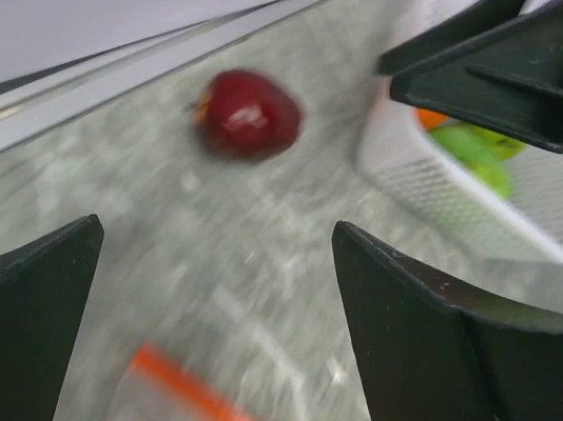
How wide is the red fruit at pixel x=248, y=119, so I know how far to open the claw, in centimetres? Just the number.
8.2

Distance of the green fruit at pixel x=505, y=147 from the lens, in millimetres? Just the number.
465

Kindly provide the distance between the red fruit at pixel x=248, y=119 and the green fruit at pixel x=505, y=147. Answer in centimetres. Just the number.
33.6

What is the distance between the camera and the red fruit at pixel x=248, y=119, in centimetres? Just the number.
31.2

